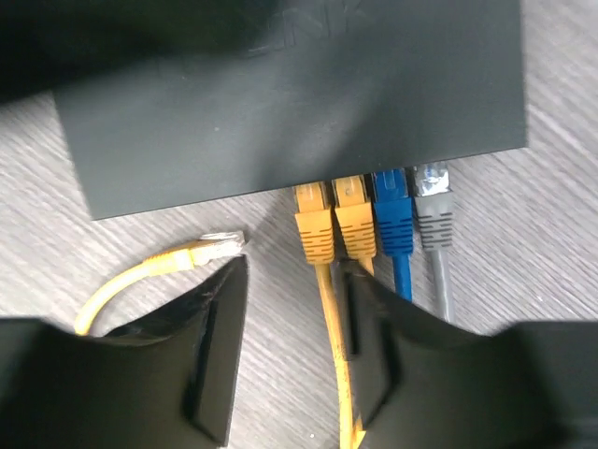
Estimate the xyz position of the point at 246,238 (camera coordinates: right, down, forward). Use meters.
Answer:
(-0.024, 0.006, 0.162)

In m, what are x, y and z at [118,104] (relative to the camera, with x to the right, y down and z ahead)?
(-0.064, -0.042, 0.128)

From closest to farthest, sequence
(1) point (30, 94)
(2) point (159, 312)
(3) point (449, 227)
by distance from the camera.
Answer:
1. (2) point (159, 312)
2. (3) point (449, 227)
3. (1) point (30, 94)

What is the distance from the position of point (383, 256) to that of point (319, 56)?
0.271ft

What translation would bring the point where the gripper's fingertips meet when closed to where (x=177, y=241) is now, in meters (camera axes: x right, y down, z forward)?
(-0.054, -0.010, 0.019)

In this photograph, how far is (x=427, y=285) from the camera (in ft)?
0.505

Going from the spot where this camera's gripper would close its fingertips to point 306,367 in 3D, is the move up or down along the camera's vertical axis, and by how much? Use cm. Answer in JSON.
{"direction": "down", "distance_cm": 5.0}

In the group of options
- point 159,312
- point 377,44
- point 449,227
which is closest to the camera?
point 159,312

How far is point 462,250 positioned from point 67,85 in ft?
0.531

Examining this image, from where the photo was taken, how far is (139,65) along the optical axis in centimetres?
12.3

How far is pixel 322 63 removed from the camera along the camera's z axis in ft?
0.375

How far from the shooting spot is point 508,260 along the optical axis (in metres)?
0.146

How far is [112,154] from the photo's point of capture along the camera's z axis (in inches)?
5.28

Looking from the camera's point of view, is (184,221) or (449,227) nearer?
(449,227)

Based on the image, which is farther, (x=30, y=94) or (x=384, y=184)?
(x=30, y=94)

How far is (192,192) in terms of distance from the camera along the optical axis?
5.24 inches

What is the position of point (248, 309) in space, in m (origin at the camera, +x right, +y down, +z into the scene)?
(-0.025, 0.040, 0.171)

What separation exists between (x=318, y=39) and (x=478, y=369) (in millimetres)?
103

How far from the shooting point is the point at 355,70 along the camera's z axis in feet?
0.371

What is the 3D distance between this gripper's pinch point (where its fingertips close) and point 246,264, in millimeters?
19

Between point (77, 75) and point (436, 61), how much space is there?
12.2 centimetres

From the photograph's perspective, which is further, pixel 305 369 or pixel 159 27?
pixel 305 369

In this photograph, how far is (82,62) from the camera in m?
0.127

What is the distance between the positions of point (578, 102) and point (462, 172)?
0.145 feet

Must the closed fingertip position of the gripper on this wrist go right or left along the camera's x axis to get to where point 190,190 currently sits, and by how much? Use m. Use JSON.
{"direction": "left", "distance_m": 0.037}

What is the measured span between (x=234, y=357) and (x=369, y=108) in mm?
92

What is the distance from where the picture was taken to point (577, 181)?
134 millimetres
